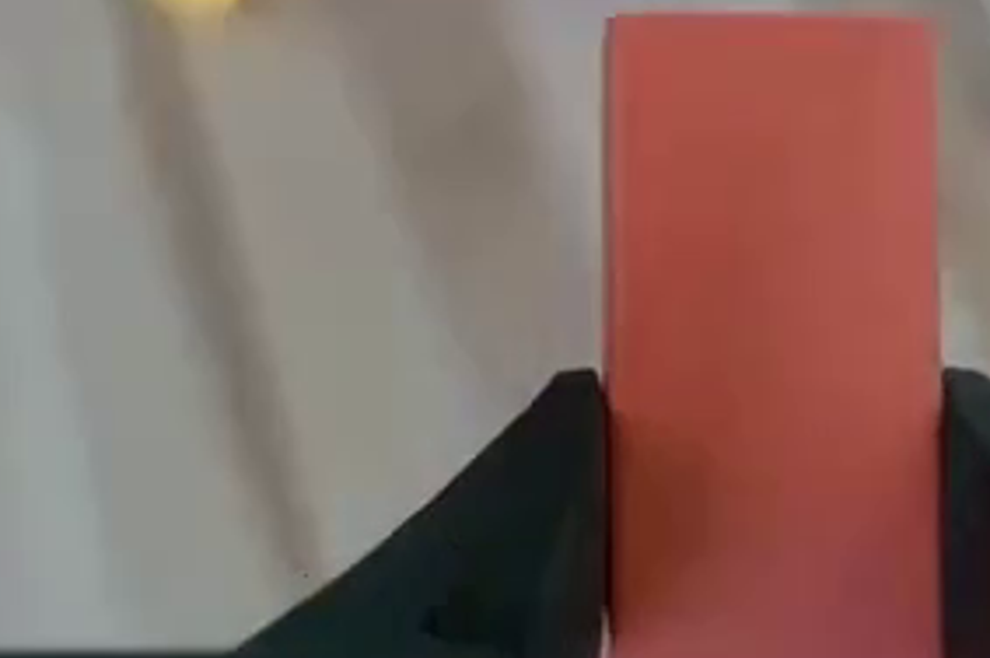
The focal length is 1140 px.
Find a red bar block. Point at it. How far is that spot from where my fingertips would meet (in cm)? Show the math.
Where the fingertips would meet: pixel (738, 426), depth ~ 10.9 cm
Red bar block: pixel (774, 302), depth ~ 10.1 cm
Ahead = object depth - fingertip depth = 10.1 - 10.9 = -0.8 cm
Right of the fingertips ~ 0.3 cm
Down from the fingertips ~ -1.2 cm
Total distance = sqrt(ahead**2 + right**2 + down**2) = sqrt((-0.8)**2 + 0.3**2 + (-1.2)**2) = 1.5 cm
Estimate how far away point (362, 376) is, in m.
0.270
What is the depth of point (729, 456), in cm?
10.0
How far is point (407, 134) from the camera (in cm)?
30.6
